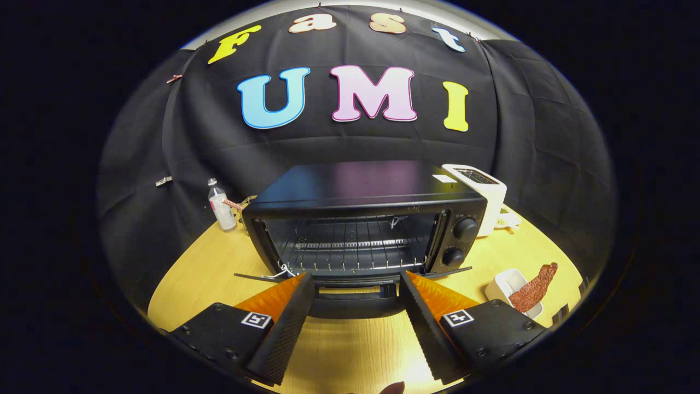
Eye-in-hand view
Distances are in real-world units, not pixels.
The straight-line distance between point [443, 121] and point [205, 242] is 108.0 cm.
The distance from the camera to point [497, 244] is 34.4 cm.
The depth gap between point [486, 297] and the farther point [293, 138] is 43.0 cm.
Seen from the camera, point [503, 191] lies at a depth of 31.5 cm.
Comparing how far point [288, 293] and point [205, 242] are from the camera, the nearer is point [288, 293].
